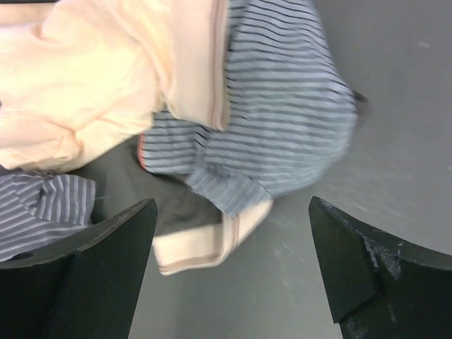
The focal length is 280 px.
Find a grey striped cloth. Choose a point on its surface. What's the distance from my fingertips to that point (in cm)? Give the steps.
Where the fingertips would meet: at (231, 205), depth ≈ 14.9 cm
Grey striped cloth: at (291, 127), depth ≈ 18.5 cm
Ahead = object depth - fingertip depth = 18.5 - 14.9 = 3.6 cm
Right of the fingertips ≈ 4.0 cm
Down from the fingertips ≈ -4.8 cm
Total distance = √(ahead² + right² + down²) = √(3.6² + 4.0² + (-4.8)²) = 7.2 cm
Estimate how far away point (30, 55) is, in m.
0.210
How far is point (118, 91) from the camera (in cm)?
21.4
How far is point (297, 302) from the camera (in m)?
0.267
